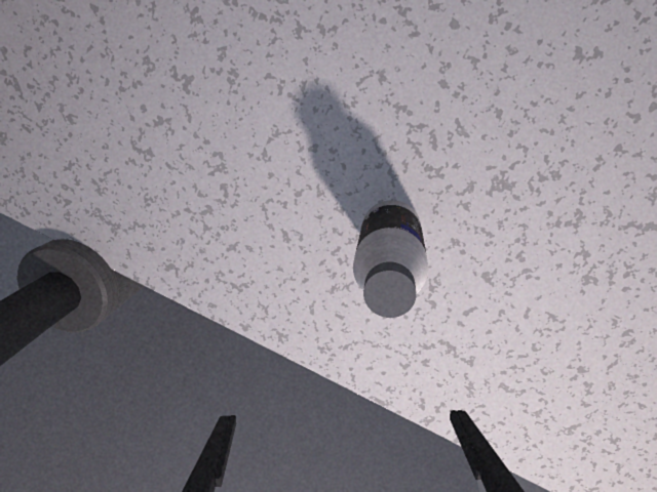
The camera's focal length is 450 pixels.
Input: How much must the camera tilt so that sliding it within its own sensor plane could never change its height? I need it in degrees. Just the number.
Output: 22
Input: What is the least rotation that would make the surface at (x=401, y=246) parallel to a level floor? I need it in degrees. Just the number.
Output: 65
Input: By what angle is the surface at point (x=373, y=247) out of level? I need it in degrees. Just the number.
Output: 65
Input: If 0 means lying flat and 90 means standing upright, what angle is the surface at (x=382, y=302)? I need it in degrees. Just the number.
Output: 0
